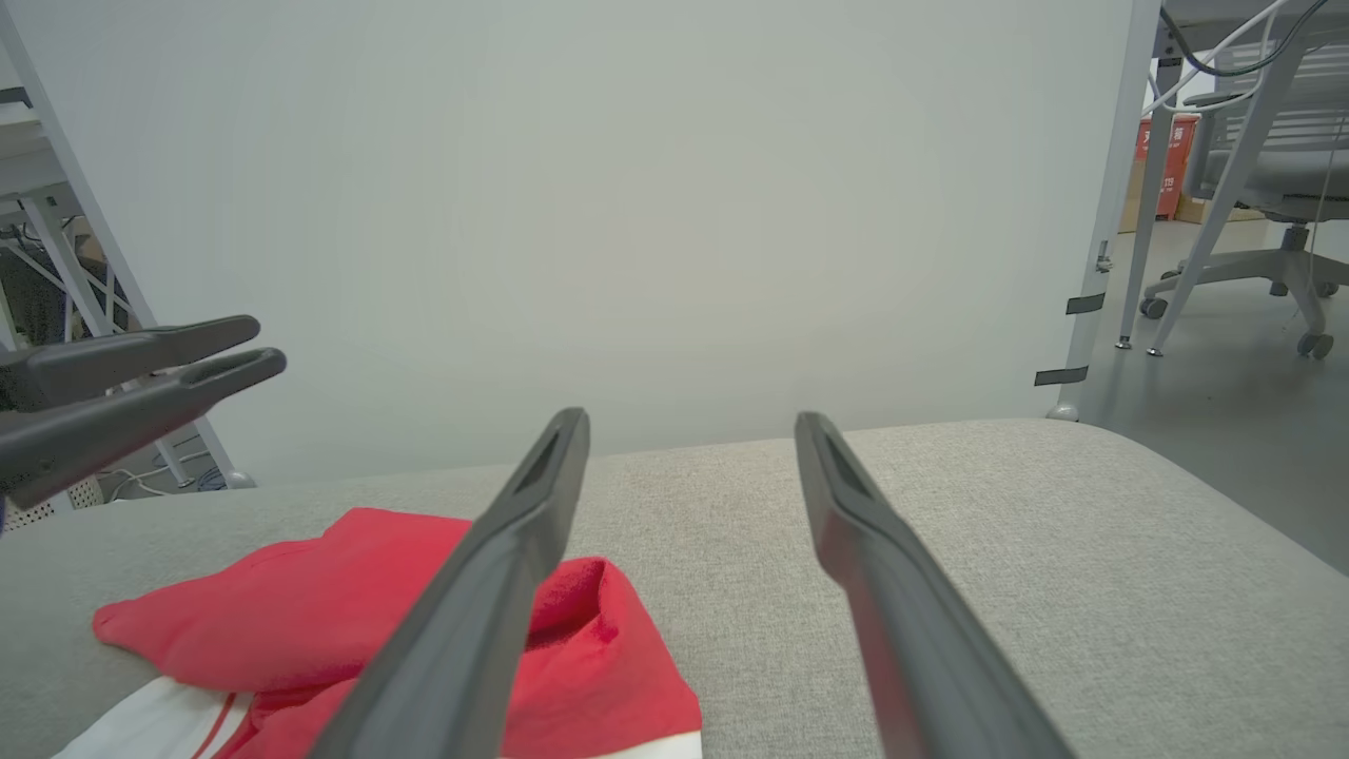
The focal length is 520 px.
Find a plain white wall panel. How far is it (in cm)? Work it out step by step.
Position in the image: (632, 212)
Opposite edges: (116, 240), (1095, 240)
Size in the image = 1095 - 116 = 979 px
True size ≈ 119.6 cm
Distance = focal length × true size / size in the image = 520 × 119.6 / 979 = 63.5 cm
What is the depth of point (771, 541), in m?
0.321
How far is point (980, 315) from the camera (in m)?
0.624
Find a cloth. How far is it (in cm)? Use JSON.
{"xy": [296, 611], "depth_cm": 25.2}
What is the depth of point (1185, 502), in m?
0.321
